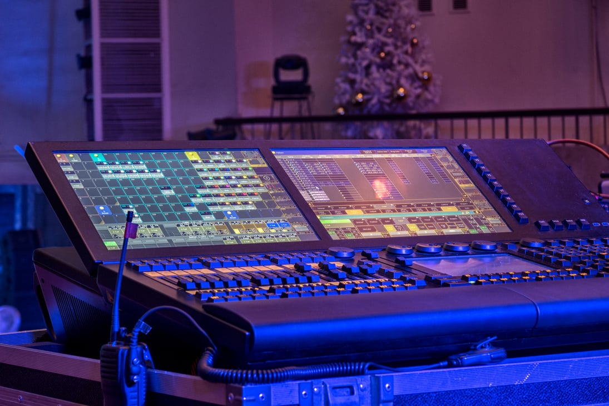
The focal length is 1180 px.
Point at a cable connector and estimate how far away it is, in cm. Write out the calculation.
Position in the image: (479, 355)
Endpoints: (448, 361), (504, 349)
Apparent size = √((504 − 448)² + (361 − 349)²) = 57 px
Physical size ≈ 9.1 cm
Depth = focal length × physical size / apparent size = 1180 × 9.1 / 57 = 188.4 cm
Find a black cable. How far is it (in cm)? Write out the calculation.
Position in the image: (276, 372)
Endpoints: (197, 371), (367, 371)
Apparent size = 367 − 197 = 170 px
Physical size ≈ 25.2 cm
Depth = focal length × physical size / apparent size = 1180 × 25.2 / 170 = 174.9 cm
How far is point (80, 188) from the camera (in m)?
2.098
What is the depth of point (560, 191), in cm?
247.5
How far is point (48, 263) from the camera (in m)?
2.204
